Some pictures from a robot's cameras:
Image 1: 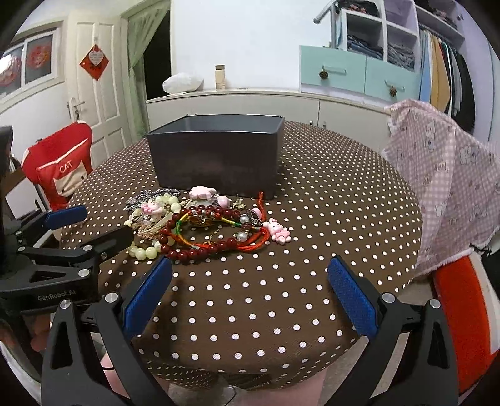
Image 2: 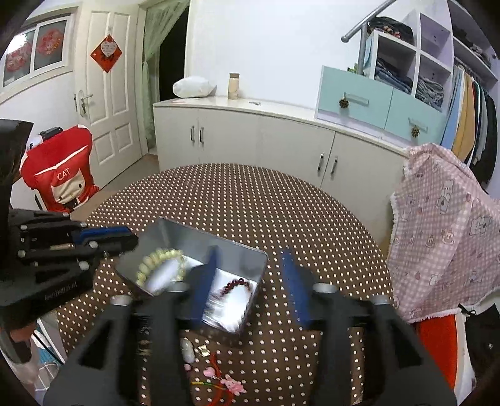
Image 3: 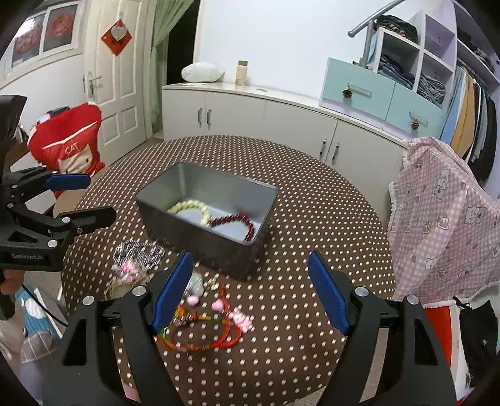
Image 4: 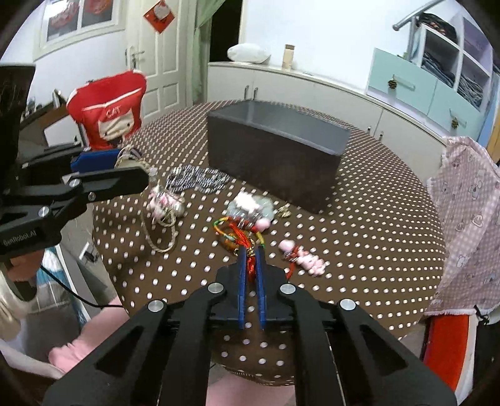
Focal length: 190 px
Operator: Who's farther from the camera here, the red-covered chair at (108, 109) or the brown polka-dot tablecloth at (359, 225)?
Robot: the red-covered chair
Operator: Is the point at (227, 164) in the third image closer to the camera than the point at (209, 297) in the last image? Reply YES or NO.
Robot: NO
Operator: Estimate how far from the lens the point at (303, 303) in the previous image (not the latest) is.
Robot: 182mm
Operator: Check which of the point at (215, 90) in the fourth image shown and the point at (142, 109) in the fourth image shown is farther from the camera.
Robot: the point at (142, 109) in the fourth image shown
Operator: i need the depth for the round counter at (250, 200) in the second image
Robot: 375mm
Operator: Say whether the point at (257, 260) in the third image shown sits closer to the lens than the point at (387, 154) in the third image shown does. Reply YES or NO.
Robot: YES
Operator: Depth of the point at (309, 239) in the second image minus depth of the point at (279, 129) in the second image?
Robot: -578mm
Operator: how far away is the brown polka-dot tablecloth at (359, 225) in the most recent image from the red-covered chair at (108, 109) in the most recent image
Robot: 1070mm
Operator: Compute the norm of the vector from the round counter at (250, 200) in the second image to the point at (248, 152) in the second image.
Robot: 687mm
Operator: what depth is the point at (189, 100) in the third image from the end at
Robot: 1154mm
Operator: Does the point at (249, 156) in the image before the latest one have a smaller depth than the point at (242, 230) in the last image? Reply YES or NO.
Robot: NO
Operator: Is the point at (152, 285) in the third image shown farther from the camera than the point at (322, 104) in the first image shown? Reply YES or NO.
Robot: NO
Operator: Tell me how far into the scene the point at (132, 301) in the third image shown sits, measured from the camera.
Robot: 61mm
